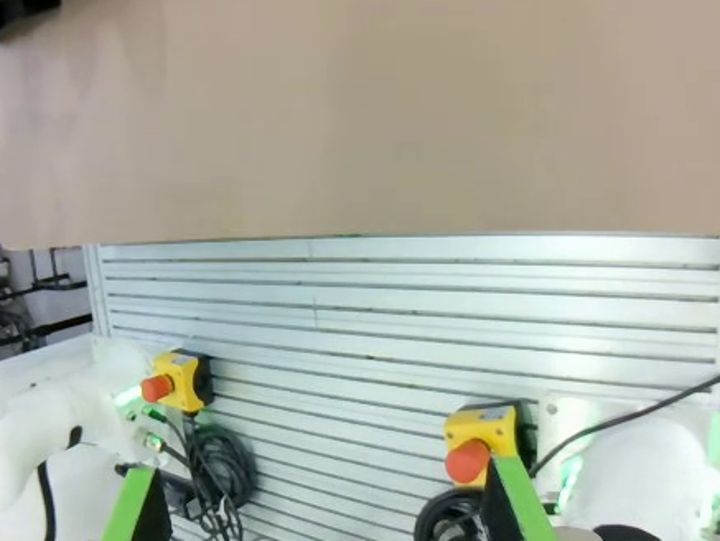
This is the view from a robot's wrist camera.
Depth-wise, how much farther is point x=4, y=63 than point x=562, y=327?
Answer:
24.1 centimeters
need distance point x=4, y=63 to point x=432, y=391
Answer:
84.1 centimeters
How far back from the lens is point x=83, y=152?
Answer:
74.0 centimeters
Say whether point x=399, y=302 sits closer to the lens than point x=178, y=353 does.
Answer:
Yes
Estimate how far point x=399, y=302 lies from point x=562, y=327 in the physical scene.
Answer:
19.2 centimeters
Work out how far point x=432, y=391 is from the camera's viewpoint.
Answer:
68.5 centimeters
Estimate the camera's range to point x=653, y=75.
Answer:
37.8 centimeters
